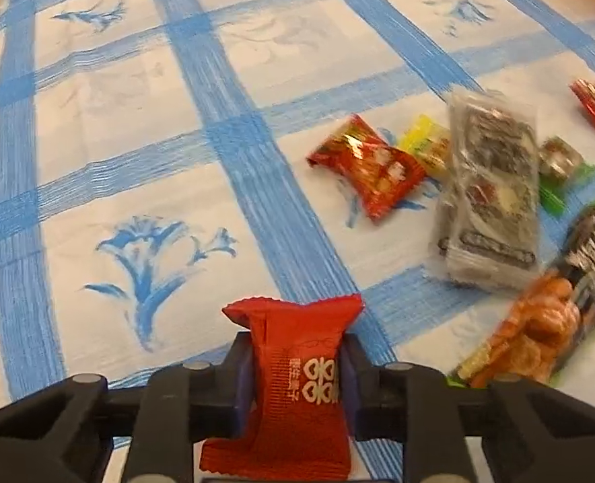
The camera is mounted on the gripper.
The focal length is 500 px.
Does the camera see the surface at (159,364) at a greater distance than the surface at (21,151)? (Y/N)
N
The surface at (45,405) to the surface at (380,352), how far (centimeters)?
In the real scene, the surface at (45,405) and the surface at (380,352) are separated by 12.4 centimetres, point to point.
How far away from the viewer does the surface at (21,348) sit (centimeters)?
Measured from the camera, the surface at (21,348) is 18.4 centimetres away.
